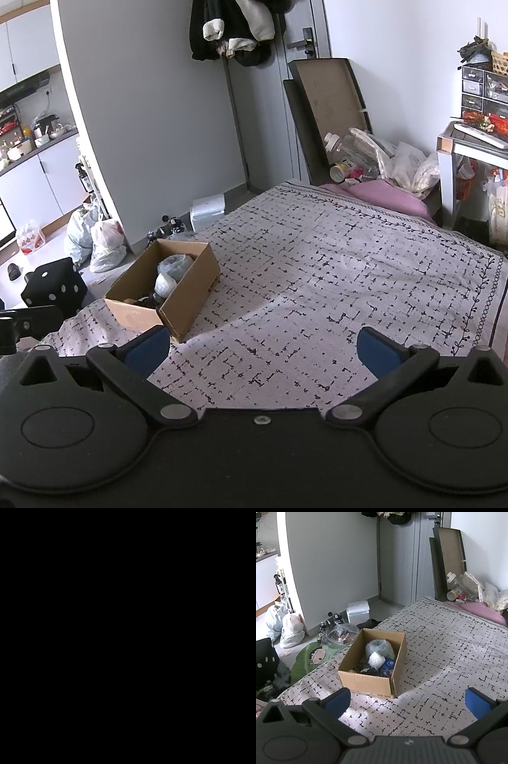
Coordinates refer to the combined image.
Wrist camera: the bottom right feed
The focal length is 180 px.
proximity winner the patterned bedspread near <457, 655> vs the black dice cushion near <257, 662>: The patterned bedspread.
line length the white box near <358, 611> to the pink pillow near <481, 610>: 103.7 cm.
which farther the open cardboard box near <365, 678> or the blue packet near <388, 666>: The blue packet.
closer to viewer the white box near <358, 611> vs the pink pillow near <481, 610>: The pink pillow.
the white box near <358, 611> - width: 20.2 cm.
